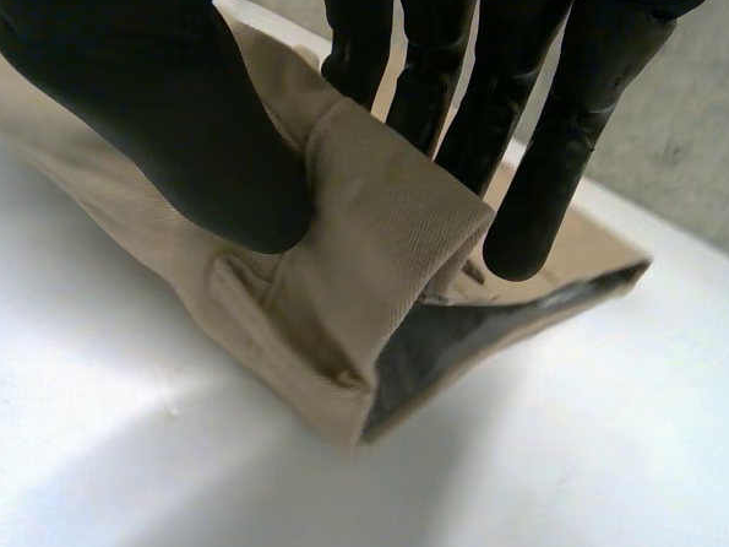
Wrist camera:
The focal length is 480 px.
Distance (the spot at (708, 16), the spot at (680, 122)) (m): 0.11
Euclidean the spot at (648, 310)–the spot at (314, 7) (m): 0.73
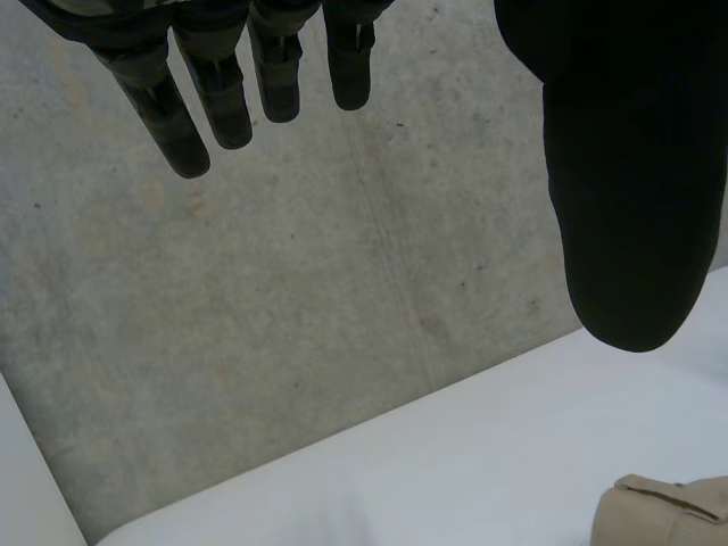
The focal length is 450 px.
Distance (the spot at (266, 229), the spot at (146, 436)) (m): 0.35
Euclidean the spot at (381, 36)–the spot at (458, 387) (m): 0.56
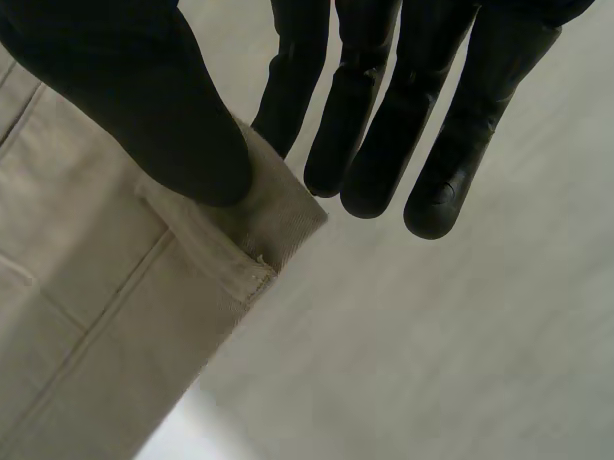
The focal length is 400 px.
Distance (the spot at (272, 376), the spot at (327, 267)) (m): 0.19
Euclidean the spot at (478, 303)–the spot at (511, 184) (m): 0.18
